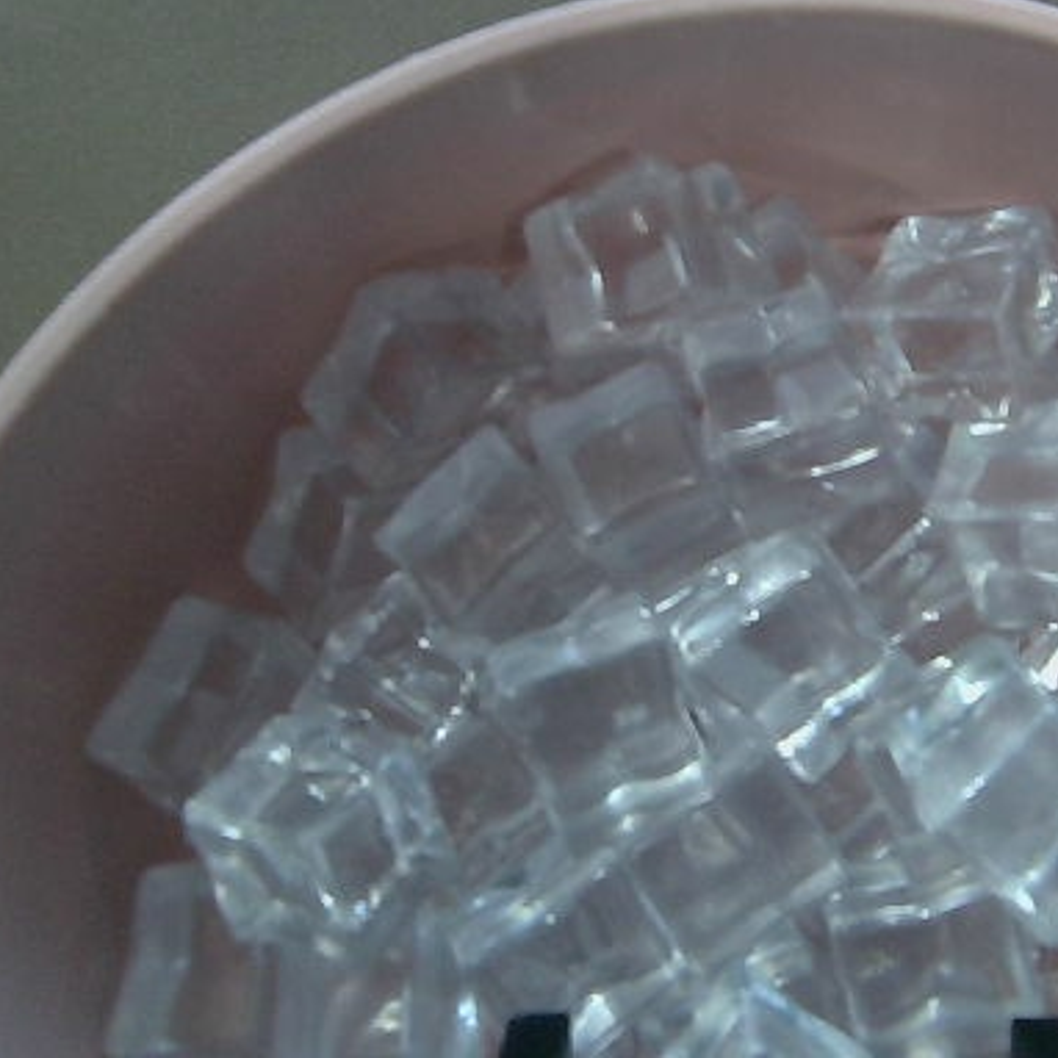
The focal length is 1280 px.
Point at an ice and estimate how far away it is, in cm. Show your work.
Pixel: (220, 668)
Opposite edges: (144, 787), (255, 615)
Apparent size = sqrt((255 - 144)^2 + (787 - 615)^2) = 205 px
True size: about 2.6 cm
Distance from the camera = focal length * true size / apparent size = 1280 * 2.6 / 205 = 16.2 cm
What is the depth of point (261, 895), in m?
0.16
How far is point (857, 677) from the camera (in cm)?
17.3
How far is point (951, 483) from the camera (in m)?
0.18
